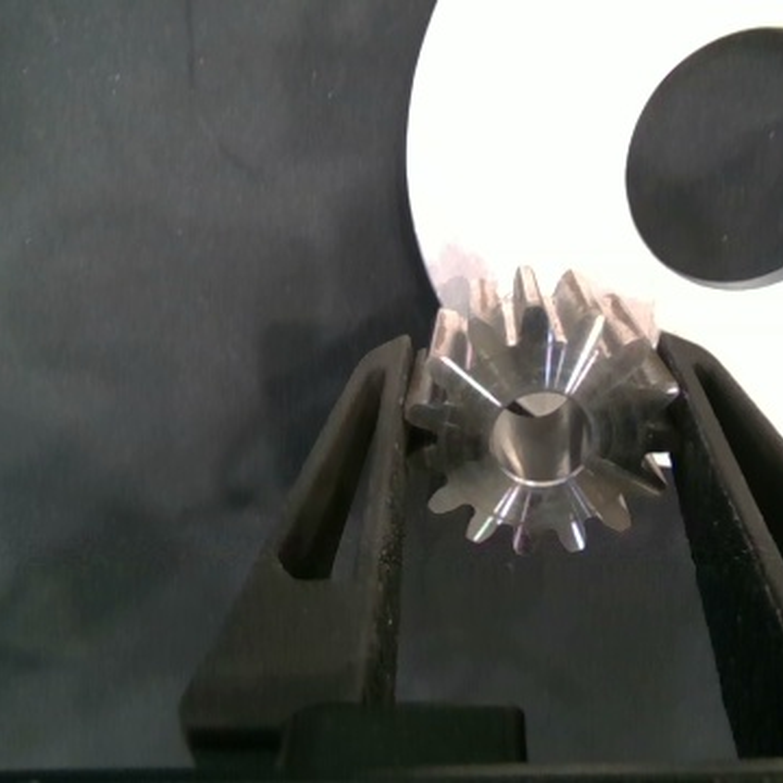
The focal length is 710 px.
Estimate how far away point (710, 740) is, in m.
0.211
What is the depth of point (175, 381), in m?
0.167
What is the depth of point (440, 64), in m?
0.132
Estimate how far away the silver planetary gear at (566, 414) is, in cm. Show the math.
True size: about 3.7 cm
Opposite edges: (410, 396), (656, 425)
Size in pixels = sqrt((656 - 410)^2 + (425 - 396)^2) = 248 px
Distance = focal length * true size / size in pixels = 710 * 3.7 / 248 = 10.6 cm
